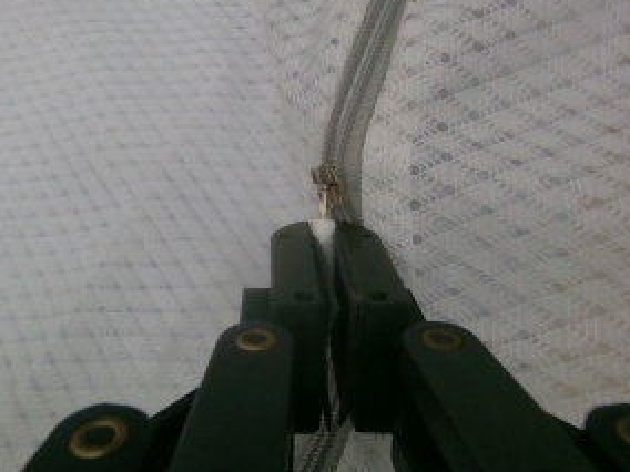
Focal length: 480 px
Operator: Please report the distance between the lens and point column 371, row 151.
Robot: 10.2 centimeters
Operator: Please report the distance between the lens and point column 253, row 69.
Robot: 15.8 centimeters
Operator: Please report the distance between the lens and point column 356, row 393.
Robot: 7.8 centimeters
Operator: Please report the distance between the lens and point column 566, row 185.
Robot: 10.1 centimeters
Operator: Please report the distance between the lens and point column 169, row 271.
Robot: 13.2 centimeters
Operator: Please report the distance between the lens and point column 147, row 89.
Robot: 15.6 centimeters
